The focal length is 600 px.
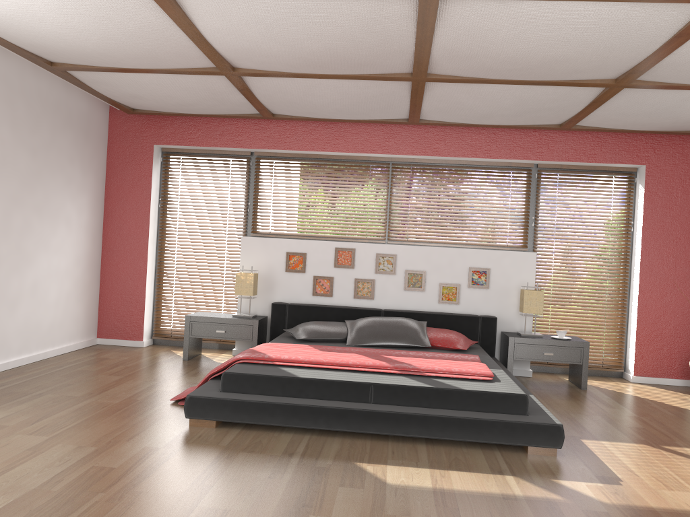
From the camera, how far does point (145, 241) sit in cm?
618

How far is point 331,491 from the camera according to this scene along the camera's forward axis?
2687mm

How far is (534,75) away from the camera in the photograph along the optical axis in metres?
4.00

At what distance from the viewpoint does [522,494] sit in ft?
9.12

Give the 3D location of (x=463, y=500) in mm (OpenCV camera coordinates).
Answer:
(532, 1083, 2672)

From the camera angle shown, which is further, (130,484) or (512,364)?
(512,364)

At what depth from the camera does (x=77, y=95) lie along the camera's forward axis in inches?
220

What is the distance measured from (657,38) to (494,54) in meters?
0.88

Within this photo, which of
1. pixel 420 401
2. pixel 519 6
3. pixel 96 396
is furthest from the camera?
pixel 96 396

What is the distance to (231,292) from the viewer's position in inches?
248

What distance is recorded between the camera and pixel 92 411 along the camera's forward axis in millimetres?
3737

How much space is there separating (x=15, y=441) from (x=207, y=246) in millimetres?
3396

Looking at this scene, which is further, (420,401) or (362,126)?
(362,126)

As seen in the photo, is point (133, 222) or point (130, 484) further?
point (133, 222)

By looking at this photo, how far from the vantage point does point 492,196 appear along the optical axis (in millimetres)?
6058

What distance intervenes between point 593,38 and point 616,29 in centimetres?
13

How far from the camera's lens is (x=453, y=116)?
17.2 ft

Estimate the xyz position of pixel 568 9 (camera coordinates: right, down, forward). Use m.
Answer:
(1.12, -1.25, 2.98)

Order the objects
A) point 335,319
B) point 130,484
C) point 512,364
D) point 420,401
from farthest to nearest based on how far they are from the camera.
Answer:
point 335,319 > point 512,364 > point 420,401 > point 130,484

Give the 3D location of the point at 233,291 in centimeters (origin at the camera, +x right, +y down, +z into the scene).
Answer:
(-117, 35, 627)

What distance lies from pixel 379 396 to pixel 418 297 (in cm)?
237

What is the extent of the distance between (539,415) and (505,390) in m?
0.24

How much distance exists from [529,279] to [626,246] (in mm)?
1122
